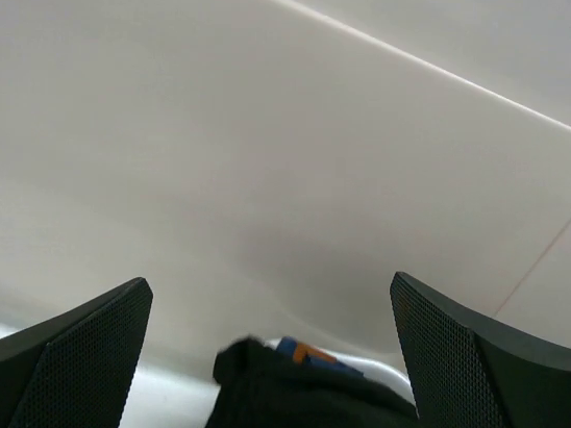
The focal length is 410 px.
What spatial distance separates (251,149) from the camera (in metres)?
0.478

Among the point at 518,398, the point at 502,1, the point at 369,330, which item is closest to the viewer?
the point at 518,398

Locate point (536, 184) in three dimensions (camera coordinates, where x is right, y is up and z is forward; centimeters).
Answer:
(29.6, 3.4, 48.3)

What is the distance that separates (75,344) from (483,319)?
0.322ft

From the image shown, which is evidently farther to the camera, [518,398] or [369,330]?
[369,330]

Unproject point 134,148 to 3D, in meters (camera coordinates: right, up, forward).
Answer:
(-0.177, 0.077, 0.483)

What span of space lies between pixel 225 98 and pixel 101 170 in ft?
0.589

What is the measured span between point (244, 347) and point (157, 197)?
212mm

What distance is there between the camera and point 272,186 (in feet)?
1.630

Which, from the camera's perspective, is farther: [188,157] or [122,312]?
[188,157]

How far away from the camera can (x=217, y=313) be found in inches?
23.00

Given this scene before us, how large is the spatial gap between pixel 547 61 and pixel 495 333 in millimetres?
450

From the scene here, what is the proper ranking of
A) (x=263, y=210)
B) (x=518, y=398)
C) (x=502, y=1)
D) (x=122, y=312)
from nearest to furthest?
(x=518, y=398), (x=122, y=312), (x=502, y=1), (x=263, y=210)

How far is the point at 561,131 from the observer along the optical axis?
0.457 metres

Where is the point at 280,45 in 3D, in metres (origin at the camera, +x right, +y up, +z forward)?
(-0.005, 0.174, 0.429)

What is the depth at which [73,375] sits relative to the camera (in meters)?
0.093

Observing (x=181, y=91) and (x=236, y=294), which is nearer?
(x=181, y=91)

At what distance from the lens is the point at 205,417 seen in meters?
0.587

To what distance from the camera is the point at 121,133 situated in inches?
18.77

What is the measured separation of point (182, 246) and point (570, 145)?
0.478 meters

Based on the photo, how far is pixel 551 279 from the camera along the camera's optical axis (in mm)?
534

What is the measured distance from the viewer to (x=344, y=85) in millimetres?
444

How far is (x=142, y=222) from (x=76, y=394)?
454 mm
